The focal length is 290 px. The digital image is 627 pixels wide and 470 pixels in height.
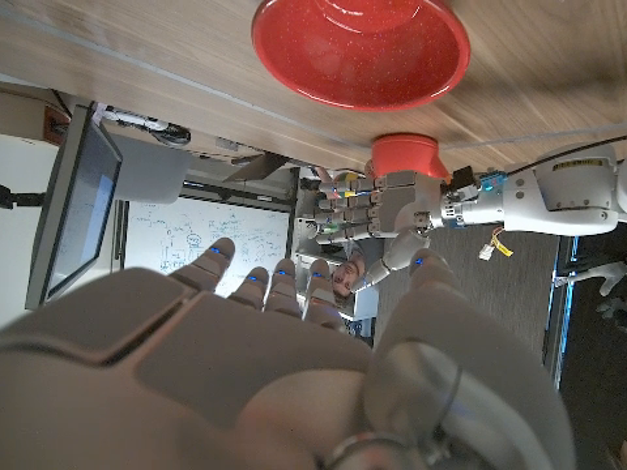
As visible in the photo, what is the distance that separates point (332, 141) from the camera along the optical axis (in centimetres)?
63.8

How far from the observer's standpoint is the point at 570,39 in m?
0.23

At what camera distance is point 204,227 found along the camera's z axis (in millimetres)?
2220

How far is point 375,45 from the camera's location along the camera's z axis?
0.876 feet

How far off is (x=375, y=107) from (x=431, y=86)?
0.06 m

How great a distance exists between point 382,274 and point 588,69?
0.30m

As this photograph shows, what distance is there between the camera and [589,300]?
137.9 centimetres

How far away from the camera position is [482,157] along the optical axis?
23.09 inches

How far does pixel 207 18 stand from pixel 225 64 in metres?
0.08

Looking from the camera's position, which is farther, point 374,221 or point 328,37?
point 374,221

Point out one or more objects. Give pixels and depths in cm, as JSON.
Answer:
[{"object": "bowl", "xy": [361, 48], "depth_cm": 27.3}]

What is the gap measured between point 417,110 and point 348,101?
172 mm

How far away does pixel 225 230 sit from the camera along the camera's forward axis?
2.31 m

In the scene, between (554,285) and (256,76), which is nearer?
(256,76)

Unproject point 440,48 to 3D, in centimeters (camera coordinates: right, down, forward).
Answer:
(10.0, -13.4, 21.9)

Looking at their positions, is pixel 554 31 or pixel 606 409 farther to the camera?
pixel 606 409

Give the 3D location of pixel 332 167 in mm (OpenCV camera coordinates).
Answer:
(65, -198, 928)

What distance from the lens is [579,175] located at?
0.27m
